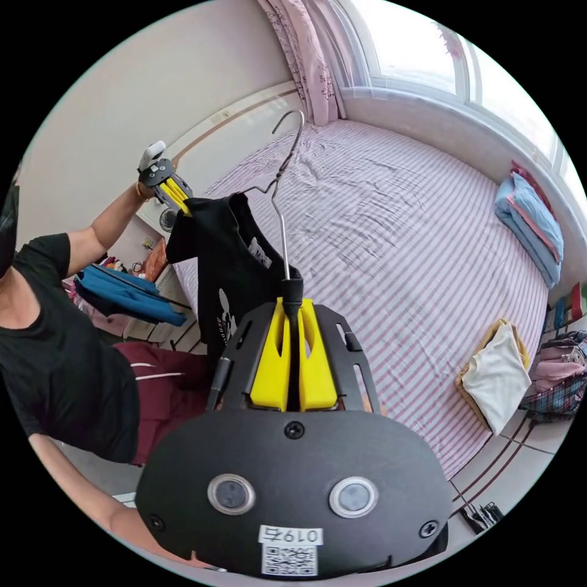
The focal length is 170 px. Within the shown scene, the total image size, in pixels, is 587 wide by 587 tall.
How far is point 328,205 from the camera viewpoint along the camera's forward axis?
3.122 ft

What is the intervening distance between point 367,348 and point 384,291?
262 mm

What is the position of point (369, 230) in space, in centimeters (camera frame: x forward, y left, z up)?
(81.2, -38.4, 34.9)

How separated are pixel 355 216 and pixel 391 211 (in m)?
0.209

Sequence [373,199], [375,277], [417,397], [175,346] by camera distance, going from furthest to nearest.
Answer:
[175,346], [373,199], [375,277], [417,397]

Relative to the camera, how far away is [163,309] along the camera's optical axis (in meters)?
1.011

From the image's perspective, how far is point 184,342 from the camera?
5.852 ft

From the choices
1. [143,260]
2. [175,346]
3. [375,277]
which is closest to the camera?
[375,277]

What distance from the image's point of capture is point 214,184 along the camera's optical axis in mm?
1415

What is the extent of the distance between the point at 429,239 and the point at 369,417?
0.976 meters

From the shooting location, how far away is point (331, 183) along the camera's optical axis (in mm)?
1002

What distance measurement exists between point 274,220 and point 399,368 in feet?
3.470

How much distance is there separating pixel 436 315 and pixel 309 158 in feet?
4.766

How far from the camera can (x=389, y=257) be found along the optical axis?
0.735 meters

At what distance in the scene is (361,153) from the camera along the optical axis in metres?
1.026

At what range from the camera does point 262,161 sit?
52.12 inches

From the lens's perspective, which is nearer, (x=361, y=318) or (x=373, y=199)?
(x=361, y=318)

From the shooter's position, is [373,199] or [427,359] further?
[373,199]

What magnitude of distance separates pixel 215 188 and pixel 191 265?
0.875m

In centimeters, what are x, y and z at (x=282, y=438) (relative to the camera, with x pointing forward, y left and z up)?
(4.3, 0.4, -4.4)

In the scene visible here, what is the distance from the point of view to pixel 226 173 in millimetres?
1397

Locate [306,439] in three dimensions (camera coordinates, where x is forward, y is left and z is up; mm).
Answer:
(42, -3, -44)

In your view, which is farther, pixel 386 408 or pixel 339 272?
pixel 339 272
